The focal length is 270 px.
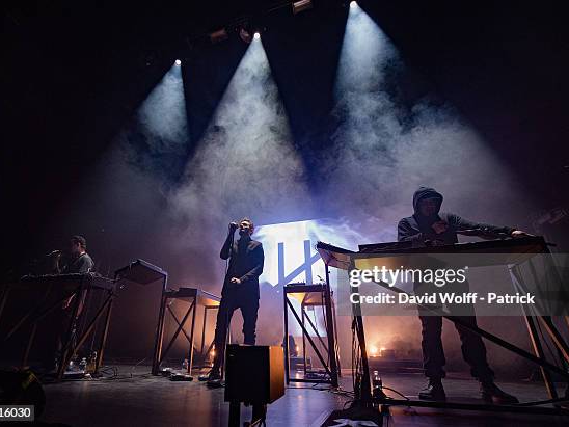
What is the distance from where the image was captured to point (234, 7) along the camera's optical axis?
19.5 ft

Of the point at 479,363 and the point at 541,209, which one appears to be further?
the point at 541,209

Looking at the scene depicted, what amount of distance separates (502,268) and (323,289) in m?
3.24

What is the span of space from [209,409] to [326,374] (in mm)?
2182

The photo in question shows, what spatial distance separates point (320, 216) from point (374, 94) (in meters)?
3.08

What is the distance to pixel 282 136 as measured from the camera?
6.91 meters

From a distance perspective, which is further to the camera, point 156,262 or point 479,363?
point 156,262

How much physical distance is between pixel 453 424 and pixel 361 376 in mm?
573

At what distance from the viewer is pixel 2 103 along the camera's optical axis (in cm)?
505

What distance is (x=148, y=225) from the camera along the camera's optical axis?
22.9 ft

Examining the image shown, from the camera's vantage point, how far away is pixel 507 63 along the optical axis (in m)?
4.91

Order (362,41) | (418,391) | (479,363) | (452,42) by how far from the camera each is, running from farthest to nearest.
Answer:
(362,41) → (452,42) → (418,391) → (479,363)

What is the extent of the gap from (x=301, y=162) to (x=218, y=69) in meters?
3.24

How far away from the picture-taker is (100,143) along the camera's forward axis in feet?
21.1

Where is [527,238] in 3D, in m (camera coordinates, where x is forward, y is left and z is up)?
(1.62, -1.44, -0.15)

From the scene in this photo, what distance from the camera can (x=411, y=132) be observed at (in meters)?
5.90

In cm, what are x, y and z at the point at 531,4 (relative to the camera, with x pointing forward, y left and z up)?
(457, -411, 348)

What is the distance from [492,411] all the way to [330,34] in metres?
6.94

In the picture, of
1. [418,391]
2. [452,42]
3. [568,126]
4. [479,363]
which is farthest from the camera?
[452,42]

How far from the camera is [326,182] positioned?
662cm

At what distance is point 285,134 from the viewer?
271 inches

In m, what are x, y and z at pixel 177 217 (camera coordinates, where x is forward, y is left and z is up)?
(7.05, 2.82, -0.11)
